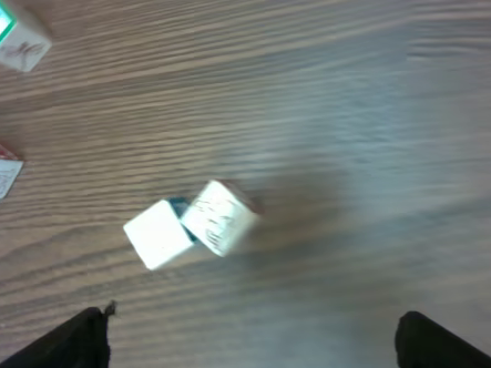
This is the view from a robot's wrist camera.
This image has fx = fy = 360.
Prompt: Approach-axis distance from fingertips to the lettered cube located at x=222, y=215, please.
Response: Roughly 9.7 centimetres ahead of the tips.

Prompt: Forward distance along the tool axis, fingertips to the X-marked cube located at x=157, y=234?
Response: 9.8 centimetres forward.

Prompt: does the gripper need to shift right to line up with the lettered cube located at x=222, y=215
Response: No.

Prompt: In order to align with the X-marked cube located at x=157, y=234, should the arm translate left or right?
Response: It's left for the X-marked cube located at x=157, y=234.

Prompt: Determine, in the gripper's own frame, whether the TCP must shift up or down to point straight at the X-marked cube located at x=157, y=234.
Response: Shift down.

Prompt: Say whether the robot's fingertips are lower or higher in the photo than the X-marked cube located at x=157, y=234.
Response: In the photo, the robot's fingertips appear lower than the X-marked cube located at x=157, y=234.

